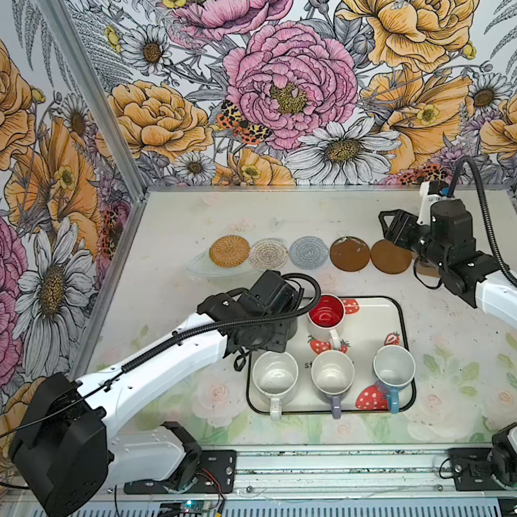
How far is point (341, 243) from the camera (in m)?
1.101
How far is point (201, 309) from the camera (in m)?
0.575
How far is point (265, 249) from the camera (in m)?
1.092
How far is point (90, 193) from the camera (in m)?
1.033
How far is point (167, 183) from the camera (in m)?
1.283
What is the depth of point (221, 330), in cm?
55.0
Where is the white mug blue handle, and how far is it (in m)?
(388, 361), 0.801 m
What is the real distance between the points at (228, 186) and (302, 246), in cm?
36.0
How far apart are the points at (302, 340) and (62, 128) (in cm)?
73.0
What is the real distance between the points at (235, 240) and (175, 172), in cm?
32.9
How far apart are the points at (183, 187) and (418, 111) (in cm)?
76.2
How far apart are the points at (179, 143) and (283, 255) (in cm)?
45.5
